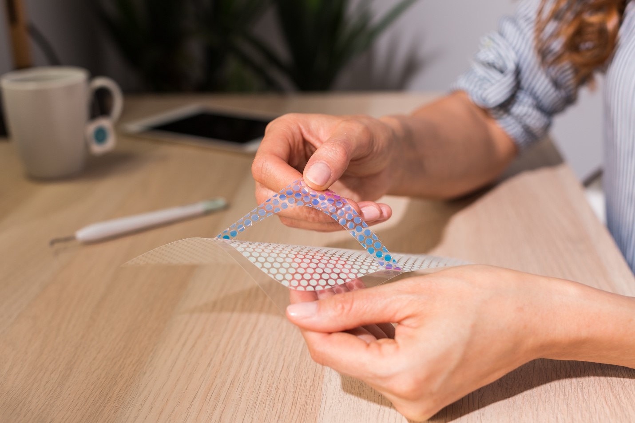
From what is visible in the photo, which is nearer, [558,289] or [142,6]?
[558,289]

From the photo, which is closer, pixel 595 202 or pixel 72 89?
pixel 72 89

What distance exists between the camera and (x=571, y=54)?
27.8 inches

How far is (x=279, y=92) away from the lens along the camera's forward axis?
204 centimetres

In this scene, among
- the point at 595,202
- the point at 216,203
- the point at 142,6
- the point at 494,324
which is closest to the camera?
the point at 494,324

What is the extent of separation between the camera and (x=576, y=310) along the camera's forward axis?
1.26 feet

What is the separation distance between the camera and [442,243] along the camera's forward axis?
60cm

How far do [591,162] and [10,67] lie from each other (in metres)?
1.82

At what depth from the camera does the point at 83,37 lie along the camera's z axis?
1771 millimetres

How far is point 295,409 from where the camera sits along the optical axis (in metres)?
0.37

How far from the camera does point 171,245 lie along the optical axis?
0.41 m

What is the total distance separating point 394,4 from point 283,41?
1.60ft

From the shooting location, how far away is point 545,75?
72 centimetres

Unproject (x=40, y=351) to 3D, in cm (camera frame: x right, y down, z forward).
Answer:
(-23, 12, 43)

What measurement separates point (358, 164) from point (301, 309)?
0.70 feet

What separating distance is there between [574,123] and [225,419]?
1.86 m

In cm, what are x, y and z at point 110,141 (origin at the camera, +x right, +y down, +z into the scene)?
(-34, -11, 84)

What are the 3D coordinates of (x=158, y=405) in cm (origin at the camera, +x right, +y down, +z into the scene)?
(-12, 14, 38)

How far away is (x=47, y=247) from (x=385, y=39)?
188 cm

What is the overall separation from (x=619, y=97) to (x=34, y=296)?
2.29 feet

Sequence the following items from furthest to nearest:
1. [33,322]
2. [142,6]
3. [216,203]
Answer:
[142,6] → [216,203] → [33,322]

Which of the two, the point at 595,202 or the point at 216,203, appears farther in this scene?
the point at 595,202

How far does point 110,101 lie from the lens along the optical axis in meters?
0.95
